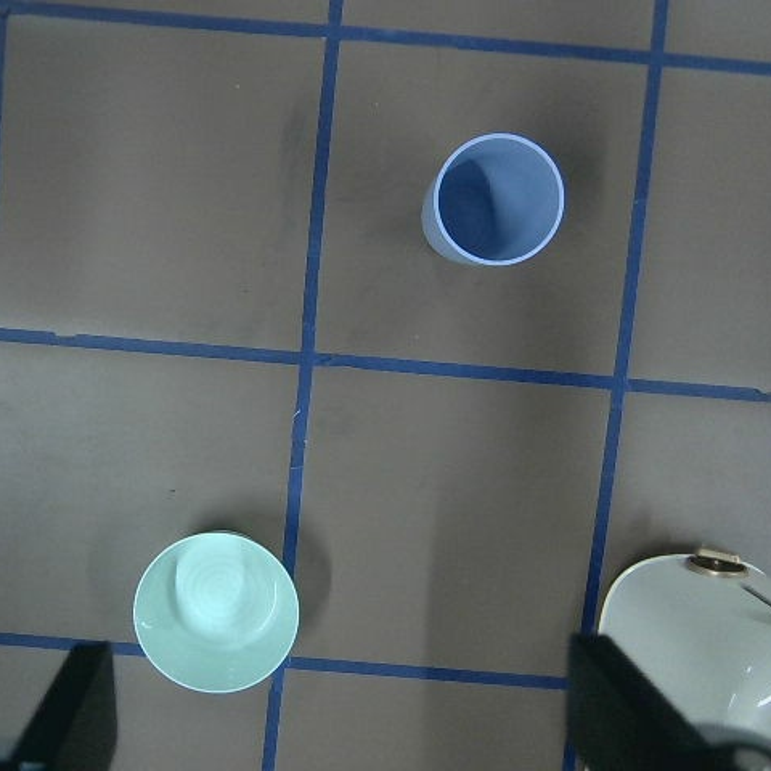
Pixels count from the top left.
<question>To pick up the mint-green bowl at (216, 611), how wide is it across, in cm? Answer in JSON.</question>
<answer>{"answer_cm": 11.5}</answer>
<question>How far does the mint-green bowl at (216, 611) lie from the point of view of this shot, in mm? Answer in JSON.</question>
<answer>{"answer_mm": 577}</answer>
